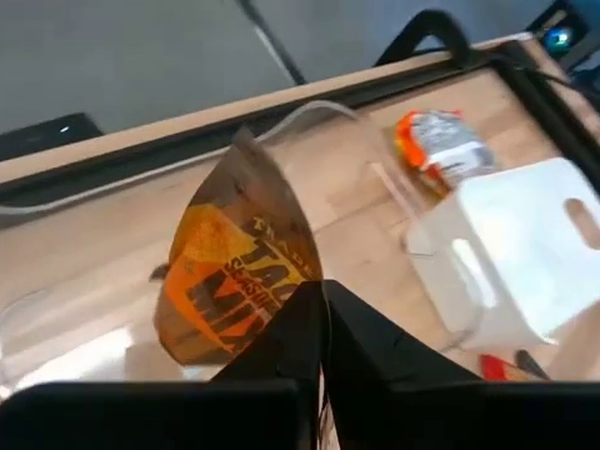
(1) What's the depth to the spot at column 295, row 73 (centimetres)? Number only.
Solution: 177.0
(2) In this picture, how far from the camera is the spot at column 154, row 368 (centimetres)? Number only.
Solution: 25.2
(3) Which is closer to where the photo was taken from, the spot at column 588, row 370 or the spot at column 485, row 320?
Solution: spot at column 485, row 320
